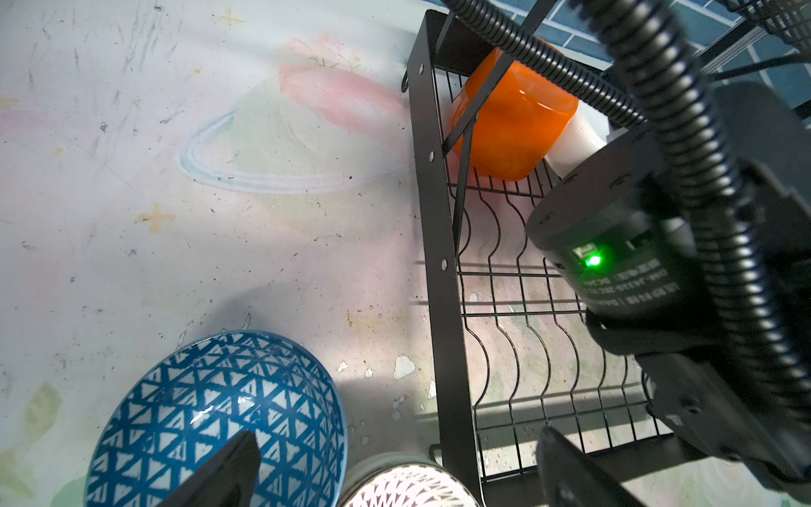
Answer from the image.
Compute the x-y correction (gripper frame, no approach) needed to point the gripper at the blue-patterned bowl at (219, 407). 114 mm to the left / 68 mm down
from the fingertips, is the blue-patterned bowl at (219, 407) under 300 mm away yes
